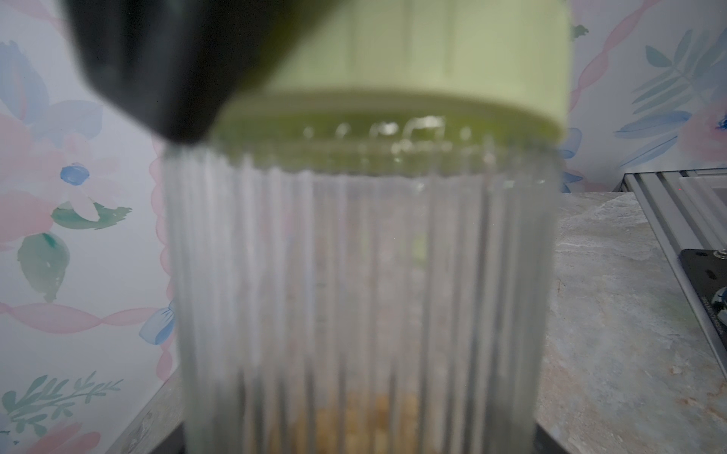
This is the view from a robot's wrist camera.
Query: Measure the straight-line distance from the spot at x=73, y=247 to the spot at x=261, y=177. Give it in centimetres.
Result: 51.1 cm
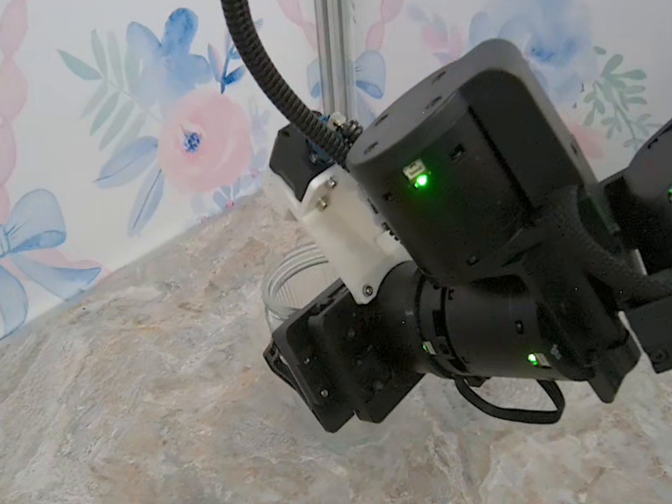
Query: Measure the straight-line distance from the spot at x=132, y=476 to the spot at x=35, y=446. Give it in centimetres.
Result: 9.2 cm
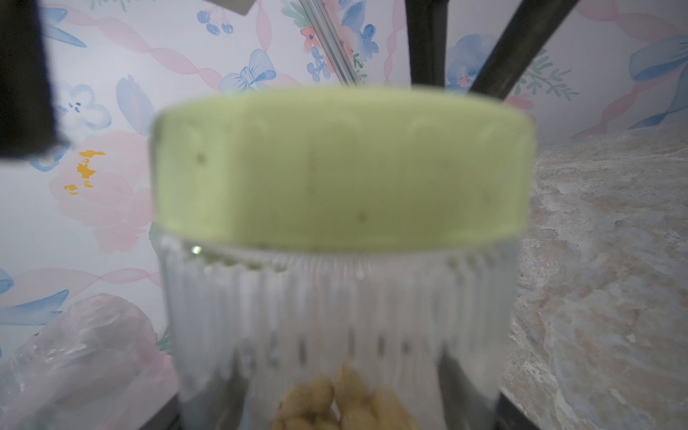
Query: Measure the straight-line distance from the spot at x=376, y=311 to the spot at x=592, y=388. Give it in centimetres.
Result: 27.2 cm
